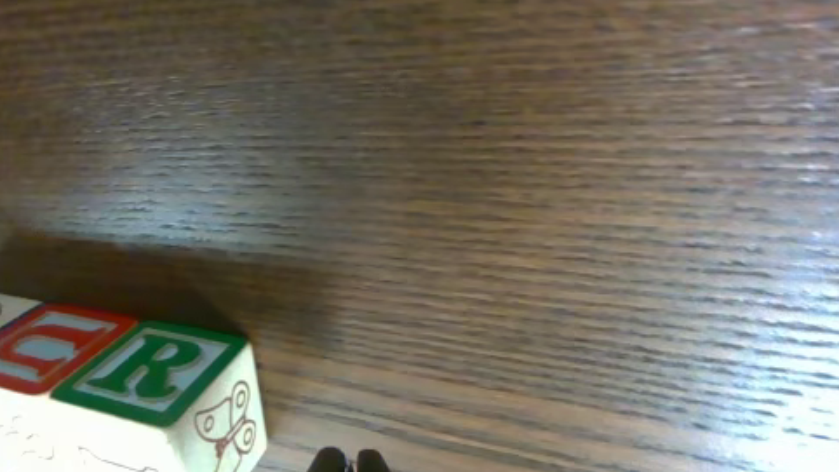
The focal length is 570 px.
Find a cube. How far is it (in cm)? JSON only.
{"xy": [155, 417], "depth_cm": 10.1}
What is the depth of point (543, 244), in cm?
9.0
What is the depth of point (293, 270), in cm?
11.0
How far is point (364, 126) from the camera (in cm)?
9.2
